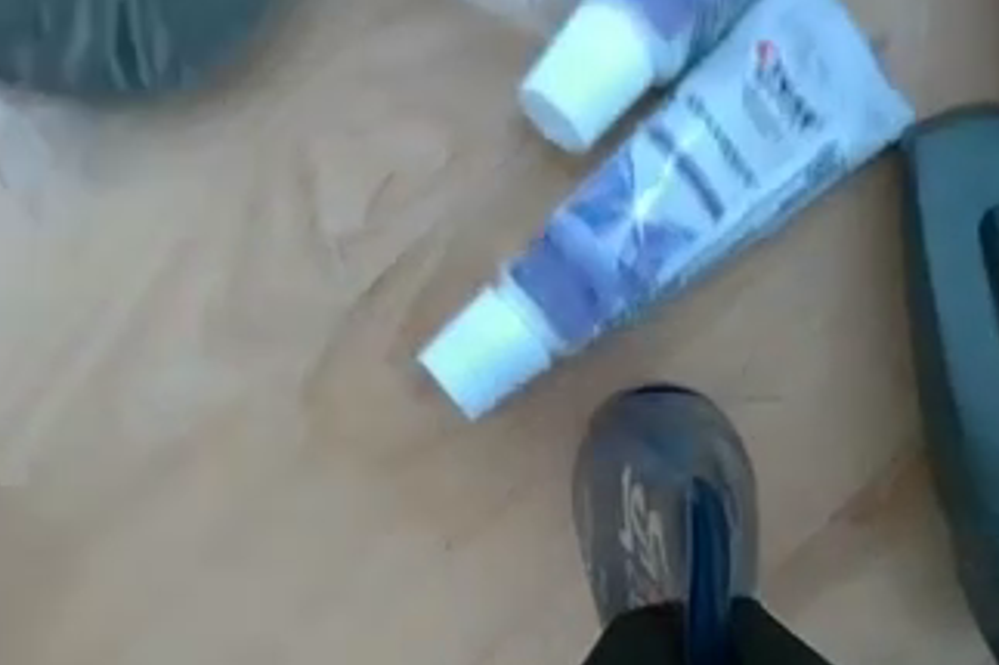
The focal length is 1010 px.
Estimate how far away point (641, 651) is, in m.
0.090
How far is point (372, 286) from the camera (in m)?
0.182
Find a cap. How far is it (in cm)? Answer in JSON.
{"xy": [589, 78], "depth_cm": 16.0}
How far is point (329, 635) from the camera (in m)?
0.191
